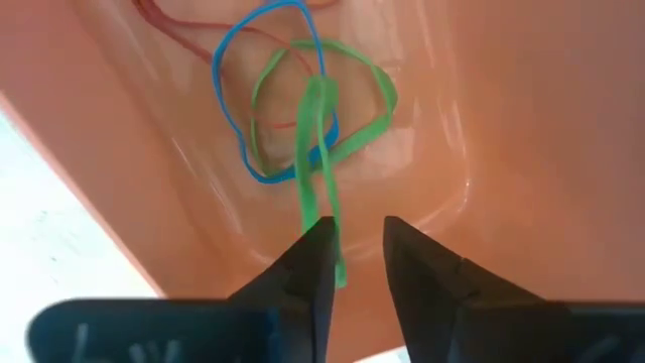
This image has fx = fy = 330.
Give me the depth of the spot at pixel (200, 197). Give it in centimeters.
14 centimeters.
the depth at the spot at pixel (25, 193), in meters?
0.14 meters.
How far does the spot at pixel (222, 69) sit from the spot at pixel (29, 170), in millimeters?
97 millimeters.
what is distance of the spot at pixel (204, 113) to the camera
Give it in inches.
5 inches.
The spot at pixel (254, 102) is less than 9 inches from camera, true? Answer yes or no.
Yes.
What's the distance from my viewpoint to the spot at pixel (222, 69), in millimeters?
123 millimeters.
